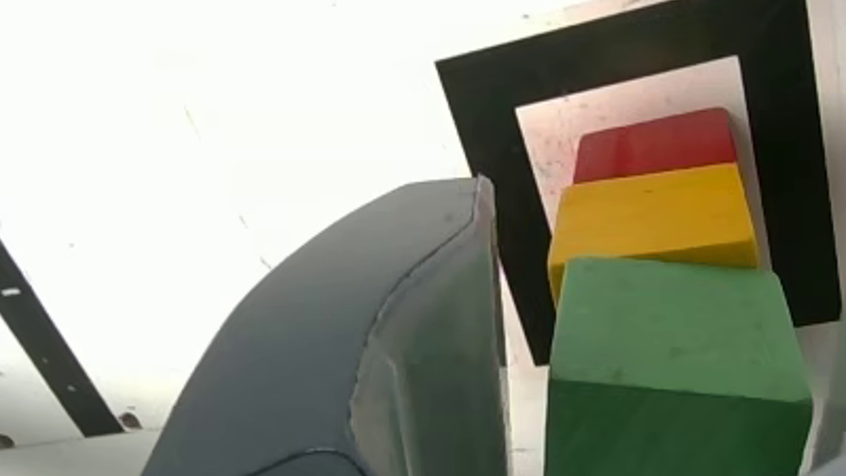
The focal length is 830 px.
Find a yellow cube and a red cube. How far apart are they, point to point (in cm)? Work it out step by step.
Yellow cube: pixel (671, 214), depth ≈ 17.1 cm
Red cube: pixel (686, 140), depth ≈ 20.8 cm
Gap in the image plane ≈ 2.4 cm
Depth gap = 20.8 - 17.1 = 3.7 cm
Distance = √(gap in the image plane² + depth gap²) = √(2.4² + 3.7²) = 4.4 cm
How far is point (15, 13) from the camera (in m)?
0.241
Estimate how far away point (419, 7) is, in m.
0.221
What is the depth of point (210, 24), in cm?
23.3
